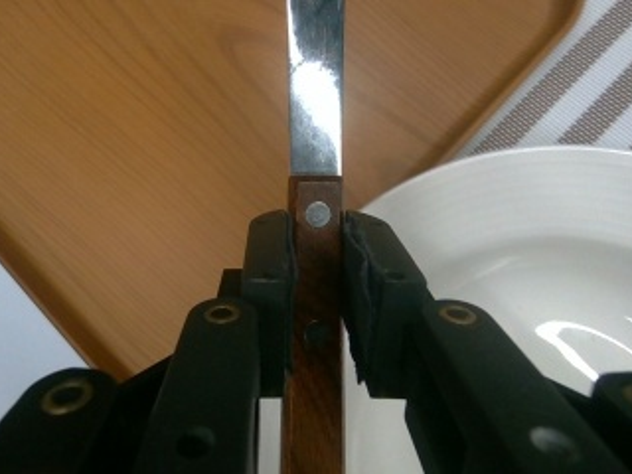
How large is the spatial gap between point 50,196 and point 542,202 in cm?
20.3

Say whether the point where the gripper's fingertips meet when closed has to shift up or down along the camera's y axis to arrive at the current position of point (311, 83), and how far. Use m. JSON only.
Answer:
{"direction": "up", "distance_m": 0.039}

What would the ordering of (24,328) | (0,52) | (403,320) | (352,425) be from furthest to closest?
(0,52), (24,328), (352,425), (403,320)

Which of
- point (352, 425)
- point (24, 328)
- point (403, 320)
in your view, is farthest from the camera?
point (24, 328)

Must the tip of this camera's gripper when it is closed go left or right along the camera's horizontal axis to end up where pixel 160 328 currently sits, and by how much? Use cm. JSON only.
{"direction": "left", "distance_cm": 6.5}

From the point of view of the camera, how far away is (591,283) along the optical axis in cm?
16.3

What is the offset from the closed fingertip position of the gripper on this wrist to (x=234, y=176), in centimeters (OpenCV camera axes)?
(-3.6, -3.3, 7.4)

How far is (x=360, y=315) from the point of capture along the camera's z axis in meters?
0.084

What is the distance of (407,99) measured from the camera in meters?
0.190

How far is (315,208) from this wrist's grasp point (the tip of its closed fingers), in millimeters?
23

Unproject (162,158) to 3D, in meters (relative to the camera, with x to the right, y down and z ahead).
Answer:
(-0.069, -0.035, 0.189)

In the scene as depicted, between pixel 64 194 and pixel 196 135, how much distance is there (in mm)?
67

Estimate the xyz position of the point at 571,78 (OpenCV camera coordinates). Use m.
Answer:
(0.109, -0.068, 0.192)

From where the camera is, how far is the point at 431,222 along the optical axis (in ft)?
0.501

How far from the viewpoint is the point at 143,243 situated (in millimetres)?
183

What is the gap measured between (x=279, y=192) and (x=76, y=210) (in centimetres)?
9.3

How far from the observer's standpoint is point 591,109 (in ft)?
0.621

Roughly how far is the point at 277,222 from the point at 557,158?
0.355ft

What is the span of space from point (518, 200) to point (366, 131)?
68 millimetres

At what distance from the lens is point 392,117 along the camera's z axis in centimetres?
18.9

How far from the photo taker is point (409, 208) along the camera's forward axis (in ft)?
0.496

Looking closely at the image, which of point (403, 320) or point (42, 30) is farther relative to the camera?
point (42, 30)

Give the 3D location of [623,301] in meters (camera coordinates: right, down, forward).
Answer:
(0.109, 0.023, 0.162)

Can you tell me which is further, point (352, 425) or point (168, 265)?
point (168, 265)

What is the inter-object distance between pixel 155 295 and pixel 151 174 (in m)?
0.054

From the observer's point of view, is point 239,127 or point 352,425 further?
point 239,127

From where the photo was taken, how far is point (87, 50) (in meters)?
0.200
